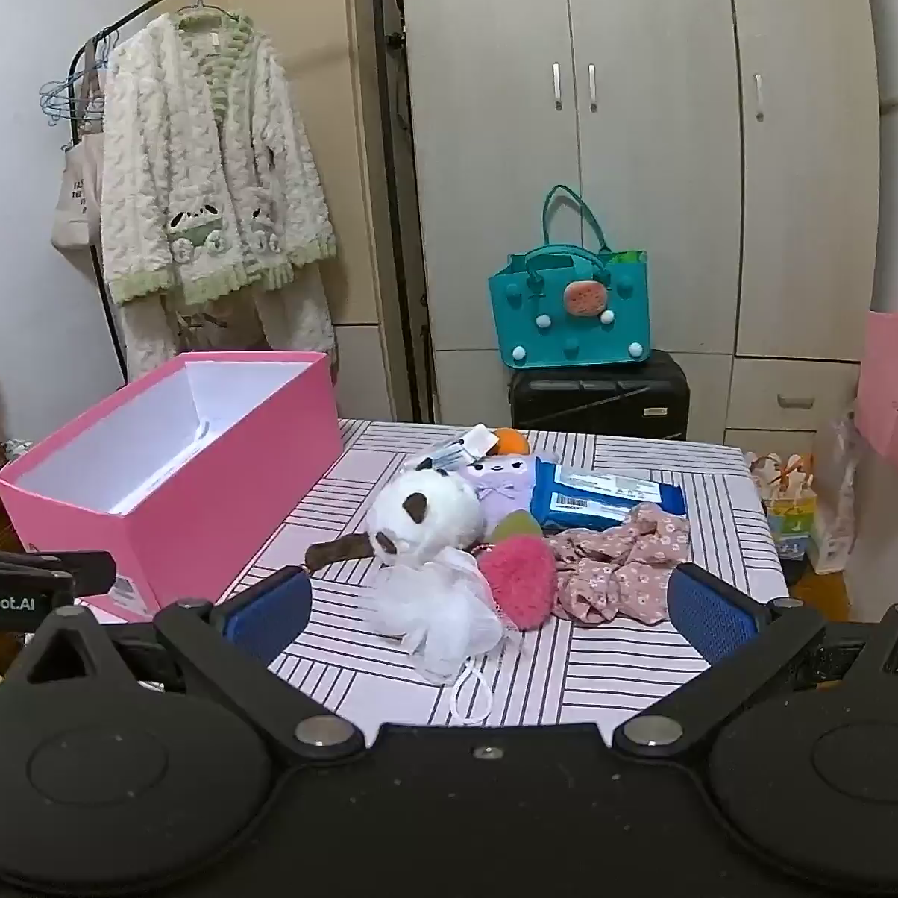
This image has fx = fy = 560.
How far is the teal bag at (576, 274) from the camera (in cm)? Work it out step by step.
Actual size ≈ 29.3 cm
Edge pixels: (489, 279), (646, 271)
Size in pixels = sqrt((646 - 489)^2 + (279 - 271)^2) = 157 px
Distance = focal length * actual size / size in pixels = 560 * 29.3 / 157 = 104.5 cm
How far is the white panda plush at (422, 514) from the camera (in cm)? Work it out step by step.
Actual size ≈ 8.0 cm
Edge pixels: (368, 533), (476, 496)
Size in pixels = sqrt((476 - 368)^2 + (533 - 496)^2) = 114 px
Distance = focal length * actual size / size in pixels = 560 * 8.0 / 114 = 39.3 cm
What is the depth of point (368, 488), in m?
0.509
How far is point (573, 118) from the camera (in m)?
0.995
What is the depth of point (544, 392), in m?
1.057
